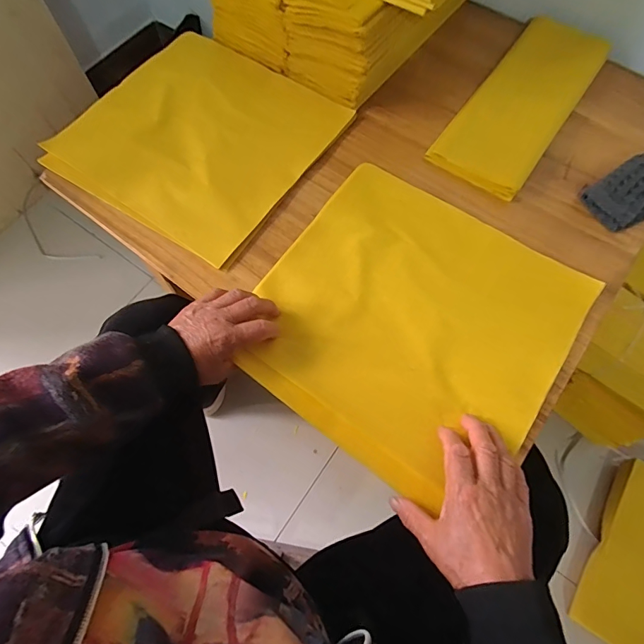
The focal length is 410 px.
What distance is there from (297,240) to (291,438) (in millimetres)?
506

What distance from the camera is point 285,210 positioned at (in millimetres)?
512

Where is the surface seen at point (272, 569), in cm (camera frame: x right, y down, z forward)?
(-4.2, 20.5, 33.7)

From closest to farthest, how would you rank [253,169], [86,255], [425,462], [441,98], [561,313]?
[425,462]
[561,313]
[253,169]
[441,98]
[86,255]

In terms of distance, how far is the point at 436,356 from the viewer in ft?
1.457

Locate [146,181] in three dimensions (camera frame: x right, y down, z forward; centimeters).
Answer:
(-22.9, -18.2, 51.5)

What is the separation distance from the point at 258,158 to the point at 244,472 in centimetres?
62.0

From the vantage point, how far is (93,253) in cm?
96.7

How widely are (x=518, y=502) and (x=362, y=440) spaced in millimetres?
142

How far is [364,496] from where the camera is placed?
2.592 ft

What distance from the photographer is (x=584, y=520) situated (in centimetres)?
81.2

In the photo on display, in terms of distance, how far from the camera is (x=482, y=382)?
43.5cm

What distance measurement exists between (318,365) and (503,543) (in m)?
0.222

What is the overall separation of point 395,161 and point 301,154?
0.126m

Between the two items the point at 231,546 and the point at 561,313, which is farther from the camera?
the point at 561,313

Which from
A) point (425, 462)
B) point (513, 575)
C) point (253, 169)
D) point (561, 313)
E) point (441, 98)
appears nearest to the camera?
point (513, 575)

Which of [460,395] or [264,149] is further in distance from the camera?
[264,149]

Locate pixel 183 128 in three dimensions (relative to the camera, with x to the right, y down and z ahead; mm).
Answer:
(-188, -264, 540)

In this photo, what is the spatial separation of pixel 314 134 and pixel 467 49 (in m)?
0.294

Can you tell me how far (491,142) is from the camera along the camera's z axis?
0.534 meters

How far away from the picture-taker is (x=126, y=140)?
1.716ft

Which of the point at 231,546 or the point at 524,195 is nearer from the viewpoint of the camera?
the point at 231,546

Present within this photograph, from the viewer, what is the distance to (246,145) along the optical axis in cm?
53.2
